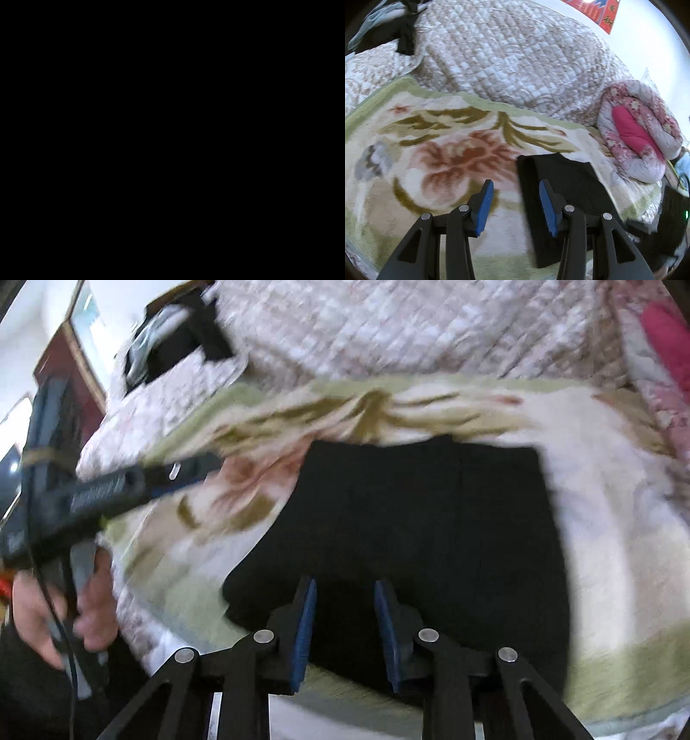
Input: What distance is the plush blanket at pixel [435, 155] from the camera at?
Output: 21.3 cm
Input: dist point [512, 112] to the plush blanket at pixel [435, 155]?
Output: 28.1 cm
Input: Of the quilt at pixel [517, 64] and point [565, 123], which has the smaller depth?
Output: the quilt at pixel [517, 64]
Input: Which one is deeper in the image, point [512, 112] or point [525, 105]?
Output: point [525, 105]
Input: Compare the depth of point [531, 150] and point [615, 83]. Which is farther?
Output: point [615, 83]
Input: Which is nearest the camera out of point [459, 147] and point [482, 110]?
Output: point [459, 147]
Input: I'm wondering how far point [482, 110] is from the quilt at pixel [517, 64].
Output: 22.6 cm
